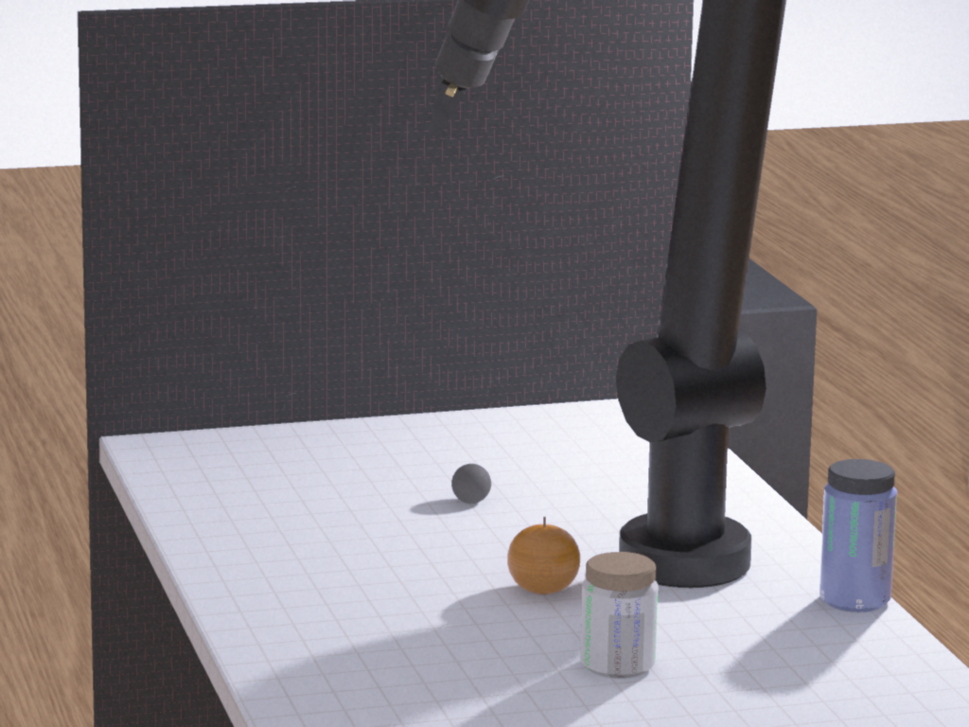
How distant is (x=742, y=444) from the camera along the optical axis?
4.160 m

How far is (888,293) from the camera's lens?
6386 millimetres

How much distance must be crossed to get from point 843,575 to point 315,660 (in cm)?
48.9

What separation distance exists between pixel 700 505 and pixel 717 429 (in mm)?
74

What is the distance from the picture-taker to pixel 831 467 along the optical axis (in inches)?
114.08

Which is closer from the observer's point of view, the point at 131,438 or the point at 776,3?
the point at 776,3

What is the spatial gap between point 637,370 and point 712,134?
246mm

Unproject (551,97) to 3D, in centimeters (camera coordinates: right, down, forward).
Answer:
(7.0, -28.1, 338.0)

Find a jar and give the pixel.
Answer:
(619, 614)

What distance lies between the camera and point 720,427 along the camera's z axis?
294.9 centimetres

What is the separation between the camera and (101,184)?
10.742 ft

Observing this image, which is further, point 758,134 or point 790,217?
point 790,217

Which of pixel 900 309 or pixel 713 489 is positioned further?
pixel 900 309

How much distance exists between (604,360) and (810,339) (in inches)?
28.40

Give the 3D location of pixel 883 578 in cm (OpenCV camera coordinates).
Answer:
(36.1, 19.5, 289.9)

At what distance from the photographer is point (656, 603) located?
2.748 meters

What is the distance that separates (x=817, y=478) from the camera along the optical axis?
5307 millimetres

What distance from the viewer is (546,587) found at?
2.914 metres
